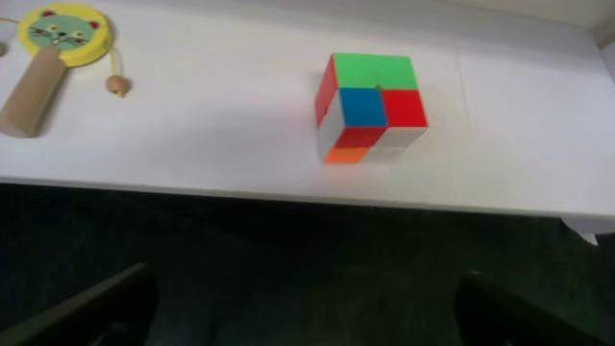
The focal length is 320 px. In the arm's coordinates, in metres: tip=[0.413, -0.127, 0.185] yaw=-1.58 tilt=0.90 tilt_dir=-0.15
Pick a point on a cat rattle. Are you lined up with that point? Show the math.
Cat rattle: pixel (62, 30)
Where the gripper would land if it went straight down: (271, 291)
Gap right in the picture ≈ -0.148 m
Gap up in the picture ≈ 0.148 m
Picture right, in the arm's axes = (cos(yaw), sin(yaw)) = (cos(-1.58), sin(-1.58)) = (-0.009, -1.000)
Picture up, in the arm's axes = (-sin(yaw), cos(yaw)) = (1.000, -0.009)
Move = gap right · picture right + gap up · picture up = -0.148 · (-0.009, -1.000) + 0.148 · (1.000, -0.009) = (0.149, 0.147) m
Goal = tip + move = (0.413, -0.127) + (0.149, 0.147) = (0.562, 0.020) m
Distance to move = √(0.149² + 0.147²) = 0.209 m
Lined up (within 0.02 m)? 0.209 ≥ 0.02, so no
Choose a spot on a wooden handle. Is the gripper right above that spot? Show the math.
Wooden handle: pixel (22, 115)
Where the gripper would land if it went straight down: (271, 291)
Gap right in the picture ≈ -0.150 m
Gap up in the picture ≈ 0.084 m
Picture right, in the arm's axes = (cos(yaw), sin(yaw)) = (cos(-1.58), sin(-1.58)) = (-0.009, -1.000)
Picture up, in the arm's axes = (-sin(yaw), cos(yaw)) = (1.000, -0.009)
Move = gap right · picture right + gap up · picture up = -0.150 · (-0.009, -1.000) + 0.084 · (1.000, -0.009) = (0.085, 0.149) m
Goal = tip + move = (0.413, -0.127) + (0.085, 0.149) = (0.498, 0.022) m
Distance to move = √(0.085² + 0.149²) = 0.172 m
Lined up (within 0.02 m)? 0.172 ≥ 0.02, so no
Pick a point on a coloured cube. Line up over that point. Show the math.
Coloured cube: pixel (370, 113)
Where the gripper would land if it went straight down: (271, 291)
Gap right in the picture ≈ 0.038 m
Gap up in the picture ≈ 0.085 m
Picture right, in the arm's axes = (cos(yaw), sin(yaw)) = (cos(-1.58), sin(-1.58)) = (-0.009, -1.000)
Picture up, in the arm's axes = (-sin(yaw), cos(yaw)) = (1.000, -0.009)
Move = gap right · picture right + gap up · picture up = 0.038 · (-0.009, -1.000) + 0.085 · (1.000, -0.009) = (0.085, -0.039) m
Goal = tip + move = (0.413, -0.127) + (0.085, -0.039) = (0.498, -0.166) m
Distance to move = √(0.085² + (-0.039)²) = 0.094 m
Lined up already (within 0.02 m)? 0.094 ≥ 0.02, so no
